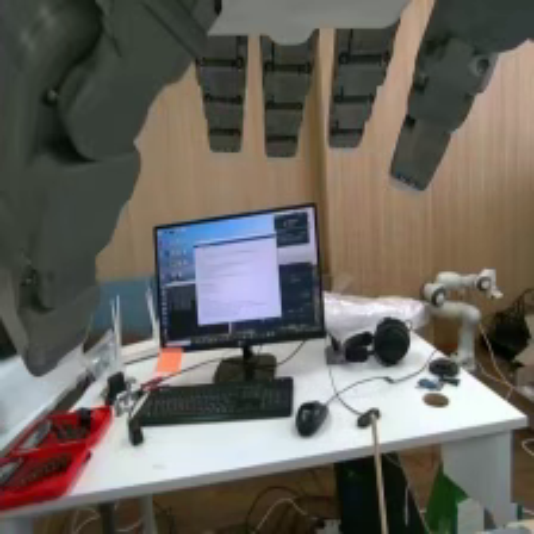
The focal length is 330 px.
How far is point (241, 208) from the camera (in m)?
2.805
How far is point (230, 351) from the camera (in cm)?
125.7
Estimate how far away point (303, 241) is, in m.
1.043
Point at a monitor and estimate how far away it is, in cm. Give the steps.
Pixel: (246, 280)
Edges: (158, 301), (319, 289)
Size in the image = sqrt((319 - 158)^2 + (301 - 289)^2) = 161 px
True size ≈ 53.4 cm
Depth = focal length * true size / size in the image = 330 * 53.4 / 161 = 109.5 cm
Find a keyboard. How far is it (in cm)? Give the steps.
Pixel: (263, 399)
Edges: (143, 407), (291, 398)
Size in the image = sqrt((291 - 143)^2 + (407 - 398)^2) = 148 px
True size ≈ 42.3 cm
Depth = focal length * true size / size in the image = 330 * 42.3 / 148 = 94.3 cm
